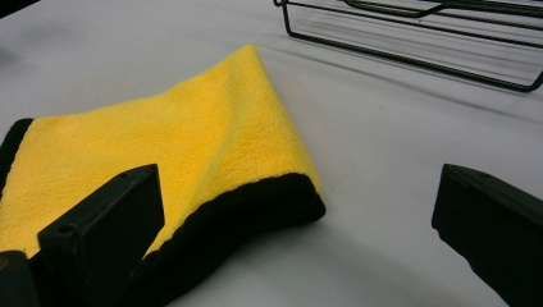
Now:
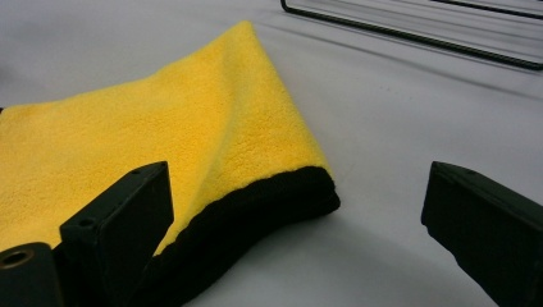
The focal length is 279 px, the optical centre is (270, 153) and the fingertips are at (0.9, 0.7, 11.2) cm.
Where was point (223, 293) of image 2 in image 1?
[213, 289]
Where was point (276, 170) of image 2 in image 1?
[262, 176]
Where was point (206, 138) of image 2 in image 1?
[208, 149]
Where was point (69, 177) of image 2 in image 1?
[85, 180]
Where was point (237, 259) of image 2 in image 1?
[227, 257]
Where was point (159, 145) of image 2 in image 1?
[165, 153]
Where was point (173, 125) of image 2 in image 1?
[179, 137]
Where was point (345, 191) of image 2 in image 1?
[333, 200]
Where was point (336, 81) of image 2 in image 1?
[333, 99]
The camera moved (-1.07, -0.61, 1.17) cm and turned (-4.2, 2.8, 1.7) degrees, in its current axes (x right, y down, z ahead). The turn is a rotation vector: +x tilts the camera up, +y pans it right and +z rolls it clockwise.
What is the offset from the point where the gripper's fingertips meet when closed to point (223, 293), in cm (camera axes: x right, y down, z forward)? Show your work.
Match in image 1: (213, 289)
Lens distortion: small
Corrected for the turn = (213, 289) rotated by (4.2, -2.8, -1.7) degrees = (204, 268)
Shift in y = 268 - 293 = -25 px
Pixels from centre = 268 - 153 = 115 px
Depth = (focal length × move down - pixels from centre × move ahead) / shift = (279 × (-0.61) - 115 × 1.17) / (-25) = (-170.19 - 134.55) / (-25) = -304.74 / (-25) = 12.2 cm
Right of the camera = (x - centre x) × depth / focal length = (223 - 270) × 12.2 / 279 = -2.1 cm
Down from the camera = (y - centre y) × depth / focal length = (293 - 153) × 12.2 / 279 = 6.1 cm
From the fingertips = (right, down, depth) - fingertips = (-2.1, 6.1, 12.2) - (0.9, 0.7, 11.2) = (-3.0, 5.4, 1.0) cm
Is that point where the fingertips would close? no
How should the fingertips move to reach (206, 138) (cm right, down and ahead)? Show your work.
Match in image 1: (208, 149)
Lens distortion: small
Corrected for the turn = (208, 149) rotated by (4.2, -2.8, -1.7) degrees = (193, 130)
Shift in x = 193 - 206 = -13 px
Pixels from centre = 193 - 270 = -77 px
Depth = (focal length × move right - pixels from centre × move ahead) / shift = (279 × (-1.07) - (-77) × 1.17) / (-13) = (-298.53 - (-90.09)) / (-13) = -208.44 / (-13) = 16.0 cm
Right of the camera = (x - centre x) × depth / focal length = (206 - 270) × 16.0 / 279 = -3.7 cm
Down from the camera = (y - centre y) × depth / focal length = (138 - 153) × 16.0 / 279 = -0.9 cm
From the fingertips = (right, down, depth) - fingertips = (-3.7, -0.9, 16.0) - (0.9, 0.7, 11.2) = (-4.6, -1.6, 4.8) cm
Is that point where the fingertips would close? no
